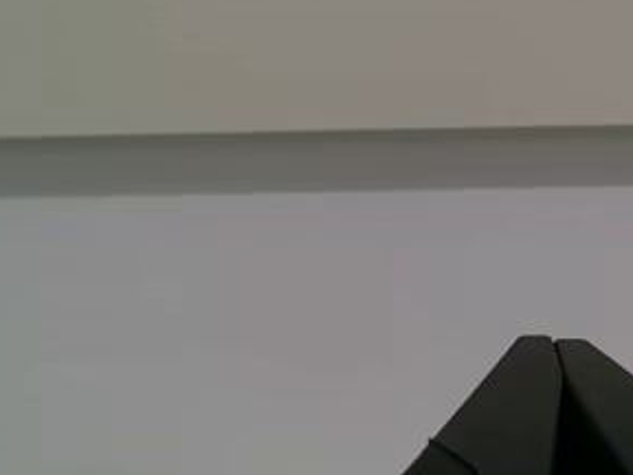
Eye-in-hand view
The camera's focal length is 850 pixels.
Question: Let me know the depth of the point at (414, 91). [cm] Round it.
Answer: Depth: 39 cm.

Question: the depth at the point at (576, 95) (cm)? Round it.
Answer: Approximately 38 cm.

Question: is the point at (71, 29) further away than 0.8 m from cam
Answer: No

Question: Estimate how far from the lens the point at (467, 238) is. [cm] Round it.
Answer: The point at (467, 238) sits about 46 cm away.

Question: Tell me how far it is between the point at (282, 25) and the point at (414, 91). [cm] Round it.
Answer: Somewhere around 7 cm.

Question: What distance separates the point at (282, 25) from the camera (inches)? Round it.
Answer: About 15 in from the camera.

